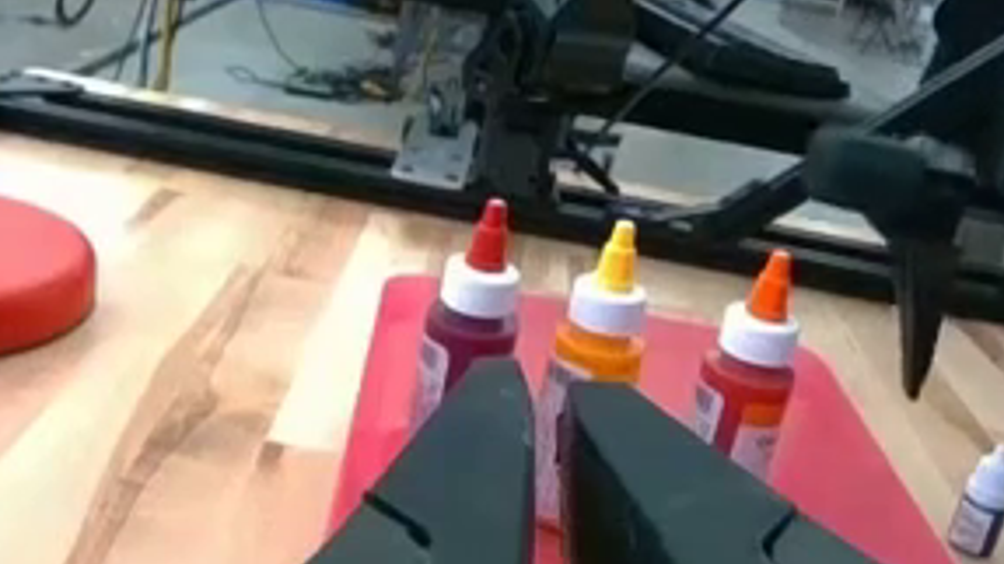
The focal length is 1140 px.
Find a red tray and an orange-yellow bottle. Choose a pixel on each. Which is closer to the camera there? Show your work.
Red tray: pixel (837, 481), depth ~ 47.8 cm
Orange-yellow bottle: pixel (596, 341), depth ~ 41.9 cm
Depths: 41.9 < 47.8
Answer: orange-yellow bottle
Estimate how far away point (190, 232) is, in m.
0.649
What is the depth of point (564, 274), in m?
0.707
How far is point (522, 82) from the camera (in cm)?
73.5
